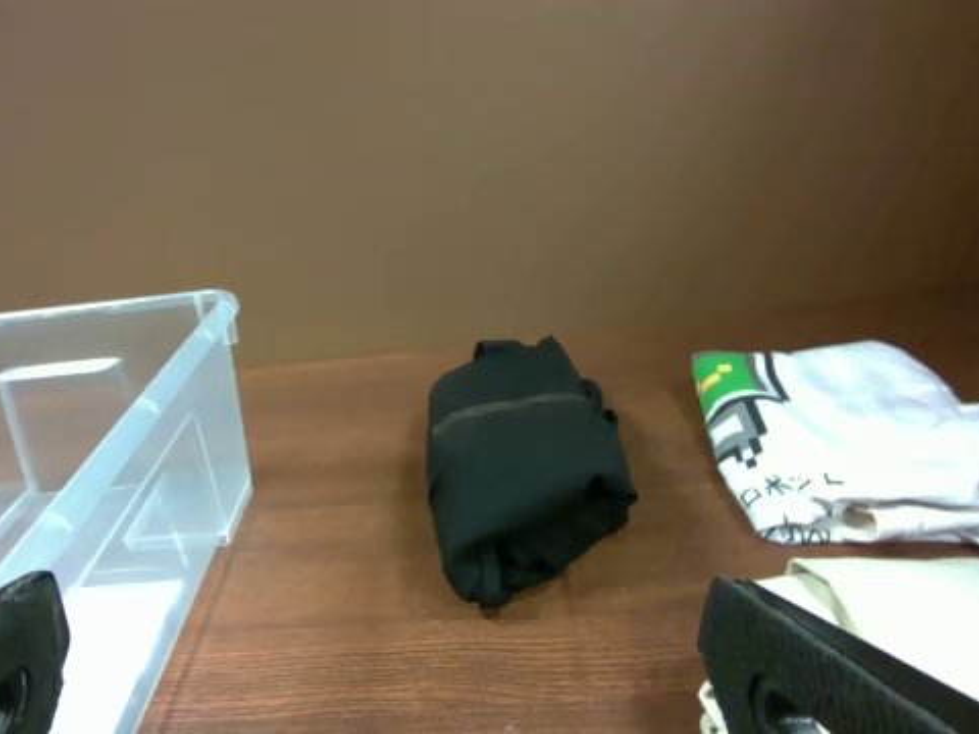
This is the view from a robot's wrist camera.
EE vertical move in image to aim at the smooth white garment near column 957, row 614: Down.
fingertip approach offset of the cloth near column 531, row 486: 20cm.
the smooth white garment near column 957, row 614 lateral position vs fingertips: Right by 19cm.
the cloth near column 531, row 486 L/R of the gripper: Right.
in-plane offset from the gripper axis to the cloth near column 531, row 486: Right by 6cm, down by 12cm.
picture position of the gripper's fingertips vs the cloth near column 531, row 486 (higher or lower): Lower.
